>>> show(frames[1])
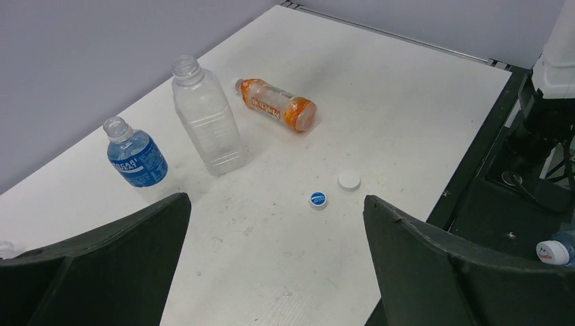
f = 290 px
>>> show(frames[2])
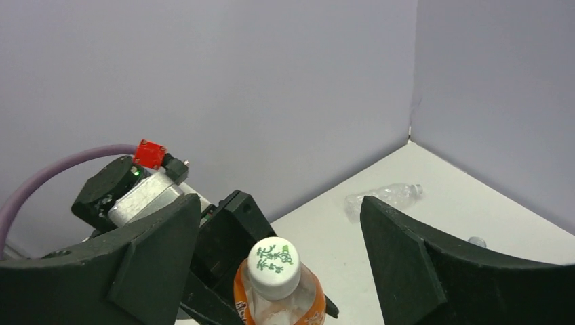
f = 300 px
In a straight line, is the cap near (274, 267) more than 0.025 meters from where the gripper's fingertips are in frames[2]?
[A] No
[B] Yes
B
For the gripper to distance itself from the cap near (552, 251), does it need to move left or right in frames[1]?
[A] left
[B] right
A
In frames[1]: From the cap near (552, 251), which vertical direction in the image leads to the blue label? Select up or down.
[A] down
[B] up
B
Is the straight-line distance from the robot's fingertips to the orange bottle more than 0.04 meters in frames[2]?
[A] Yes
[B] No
A
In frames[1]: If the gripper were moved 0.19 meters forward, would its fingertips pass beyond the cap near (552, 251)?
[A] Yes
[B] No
A
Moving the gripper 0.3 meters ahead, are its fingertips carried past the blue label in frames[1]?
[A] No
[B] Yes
B
